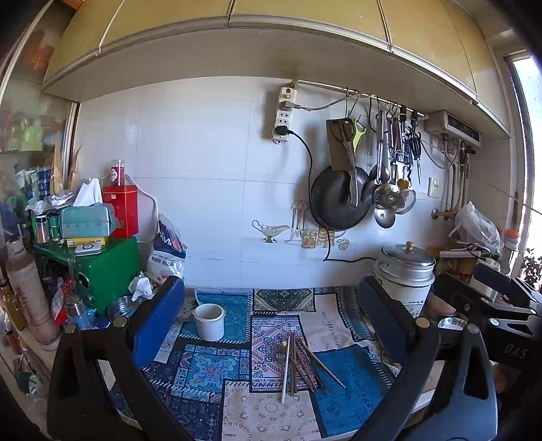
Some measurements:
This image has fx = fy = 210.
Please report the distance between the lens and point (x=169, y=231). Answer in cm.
~61.5 cm
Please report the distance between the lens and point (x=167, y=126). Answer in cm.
~63.7 cm
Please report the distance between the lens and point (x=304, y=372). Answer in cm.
~43.9 cm
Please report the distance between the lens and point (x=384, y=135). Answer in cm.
~59.9 cm
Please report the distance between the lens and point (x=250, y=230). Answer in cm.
~73.2 cm
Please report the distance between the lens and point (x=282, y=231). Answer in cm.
~73.9 cm
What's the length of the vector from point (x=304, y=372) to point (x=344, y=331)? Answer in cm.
~23.5 cm
